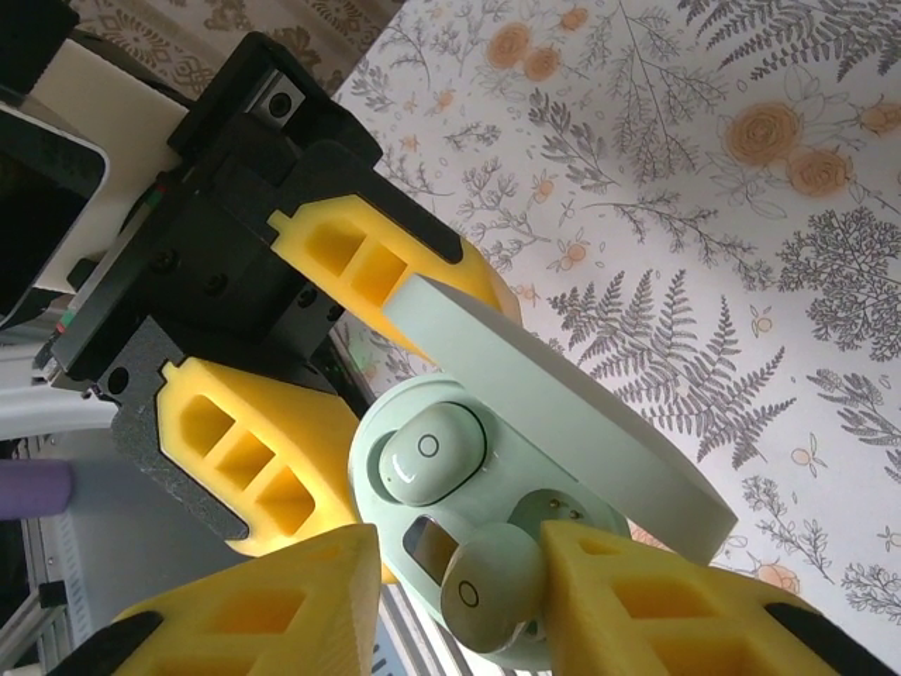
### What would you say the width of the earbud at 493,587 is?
1.9 cm.

